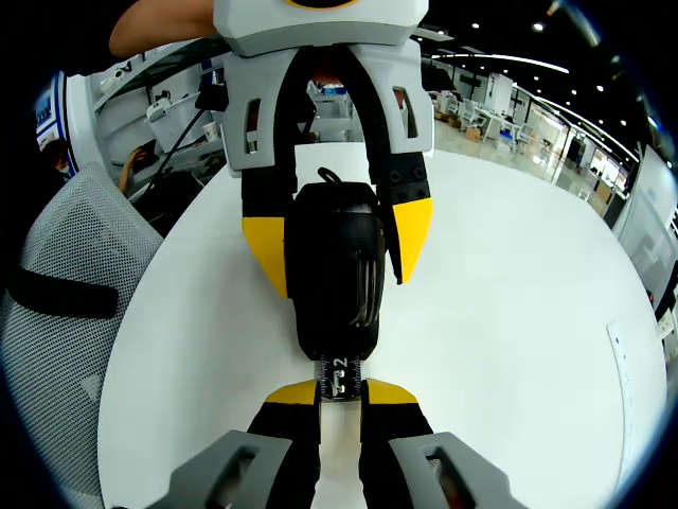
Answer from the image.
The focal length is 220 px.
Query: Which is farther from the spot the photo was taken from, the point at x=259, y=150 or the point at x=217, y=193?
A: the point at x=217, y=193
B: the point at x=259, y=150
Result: A
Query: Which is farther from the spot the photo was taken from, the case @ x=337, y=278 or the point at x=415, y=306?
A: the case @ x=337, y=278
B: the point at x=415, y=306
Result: B
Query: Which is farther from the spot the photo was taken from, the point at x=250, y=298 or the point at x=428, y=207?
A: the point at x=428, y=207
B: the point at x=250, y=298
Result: B
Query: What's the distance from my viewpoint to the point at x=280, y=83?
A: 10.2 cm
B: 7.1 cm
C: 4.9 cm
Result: B
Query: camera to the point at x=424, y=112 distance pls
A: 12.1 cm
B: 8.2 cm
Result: B
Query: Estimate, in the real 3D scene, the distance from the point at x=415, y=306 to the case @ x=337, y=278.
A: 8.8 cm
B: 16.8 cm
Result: A
